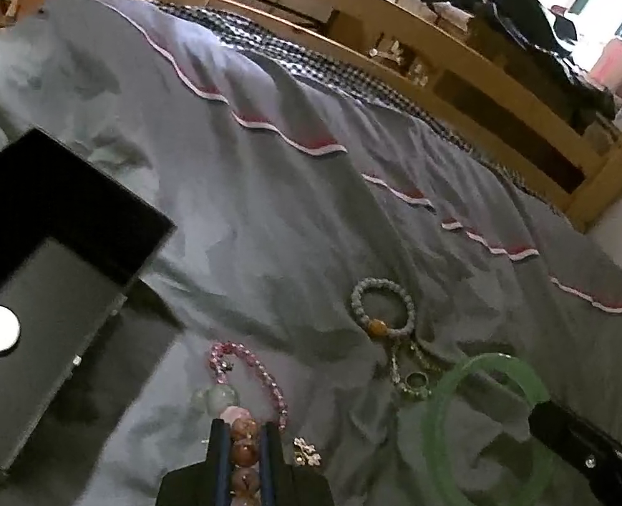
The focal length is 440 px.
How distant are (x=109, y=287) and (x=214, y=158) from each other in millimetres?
179

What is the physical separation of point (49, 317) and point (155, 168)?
146 millimetres

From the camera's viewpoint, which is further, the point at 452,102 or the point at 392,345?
the point at 452,102

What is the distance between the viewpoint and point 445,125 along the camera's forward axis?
93.1 cm

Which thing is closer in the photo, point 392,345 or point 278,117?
point 392,345

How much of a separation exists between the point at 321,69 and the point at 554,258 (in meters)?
0.571

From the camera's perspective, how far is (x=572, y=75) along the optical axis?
0.894 m

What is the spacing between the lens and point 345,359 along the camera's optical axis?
335mm

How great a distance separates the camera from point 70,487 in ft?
0.598

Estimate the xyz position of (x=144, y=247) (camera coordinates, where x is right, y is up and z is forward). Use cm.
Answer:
(-10.5, 0.5, 26.8)

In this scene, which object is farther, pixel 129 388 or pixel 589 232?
pixel 589 232

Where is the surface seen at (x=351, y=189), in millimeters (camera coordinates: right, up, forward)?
(43, 67, 465)

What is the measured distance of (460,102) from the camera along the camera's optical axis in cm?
99.7

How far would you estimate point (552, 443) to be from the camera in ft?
0.535

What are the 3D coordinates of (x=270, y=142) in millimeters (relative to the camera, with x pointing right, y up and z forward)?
(-41, 121, 470)

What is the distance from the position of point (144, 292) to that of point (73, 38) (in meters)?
0.222

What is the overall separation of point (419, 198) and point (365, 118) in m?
0.175

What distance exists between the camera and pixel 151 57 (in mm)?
397

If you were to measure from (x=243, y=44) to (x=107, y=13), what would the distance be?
0.492 m

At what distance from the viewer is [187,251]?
1.054 feet

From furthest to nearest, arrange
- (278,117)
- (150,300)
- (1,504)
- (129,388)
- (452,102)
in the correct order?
1. (452,102)
2. (278,117)
3. (150,300)
4. (129,388)
5. (1,504)

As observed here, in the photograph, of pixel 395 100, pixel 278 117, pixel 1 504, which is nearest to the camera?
pixel 1 504

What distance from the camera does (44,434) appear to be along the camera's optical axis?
196mm
